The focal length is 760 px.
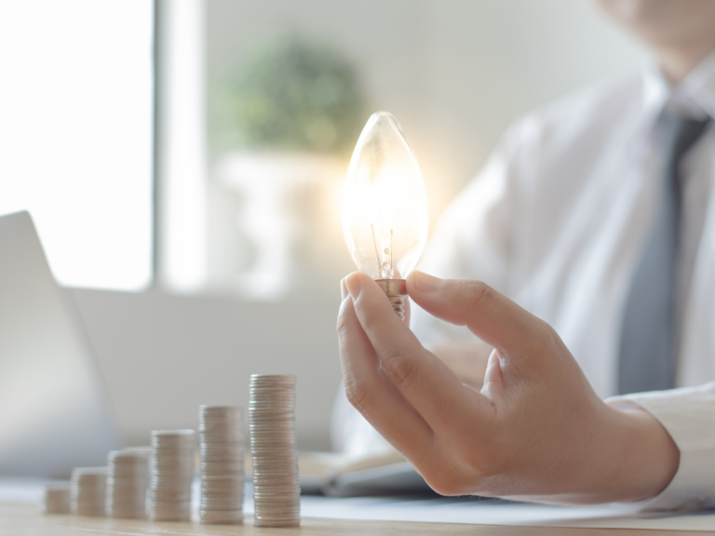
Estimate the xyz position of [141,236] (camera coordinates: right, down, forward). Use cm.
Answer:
(-76, -11, 268)

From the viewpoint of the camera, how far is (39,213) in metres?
2.41

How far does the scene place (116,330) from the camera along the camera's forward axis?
226cm

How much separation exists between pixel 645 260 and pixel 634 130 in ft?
1.21

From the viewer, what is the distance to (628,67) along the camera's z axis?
103 inches

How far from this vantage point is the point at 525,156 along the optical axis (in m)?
1.49

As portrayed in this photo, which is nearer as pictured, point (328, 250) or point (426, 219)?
point (426, 219)

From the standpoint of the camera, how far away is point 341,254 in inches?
120

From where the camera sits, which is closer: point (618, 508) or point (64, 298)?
point (618, 508)

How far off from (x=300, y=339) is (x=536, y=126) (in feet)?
4.94

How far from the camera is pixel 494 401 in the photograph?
1.31 feet

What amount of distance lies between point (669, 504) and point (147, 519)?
1.26 feet

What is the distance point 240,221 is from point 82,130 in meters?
0.63

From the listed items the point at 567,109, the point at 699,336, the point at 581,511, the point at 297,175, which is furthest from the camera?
the point at 297,175

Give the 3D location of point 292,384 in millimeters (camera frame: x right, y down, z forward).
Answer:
(-43, 78, 506)

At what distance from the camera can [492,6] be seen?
129 inches

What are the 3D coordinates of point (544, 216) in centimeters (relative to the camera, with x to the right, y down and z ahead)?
(35, -10, 140)

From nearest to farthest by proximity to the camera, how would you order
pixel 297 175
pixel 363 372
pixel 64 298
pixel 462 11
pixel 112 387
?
pixel 363 372, pixel 64 298, pixel 112 387, pixel 297 175, pixel 462 11

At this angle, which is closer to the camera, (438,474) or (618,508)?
(438,474)

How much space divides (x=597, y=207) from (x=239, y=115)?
5.05 ft

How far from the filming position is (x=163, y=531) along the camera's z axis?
1.56 feet

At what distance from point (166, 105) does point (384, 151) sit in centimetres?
245

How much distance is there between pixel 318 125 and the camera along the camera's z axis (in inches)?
103
